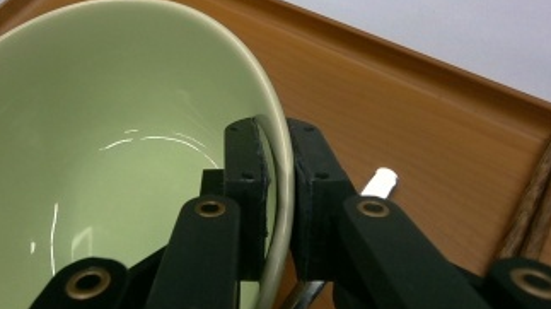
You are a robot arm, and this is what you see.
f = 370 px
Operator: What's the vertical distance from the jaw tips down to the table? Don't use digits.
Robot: Two inches.
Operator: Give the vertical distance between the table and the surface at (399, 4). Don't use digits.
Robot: Zero inches.
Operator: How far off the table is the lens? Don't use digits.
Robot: Six inches.
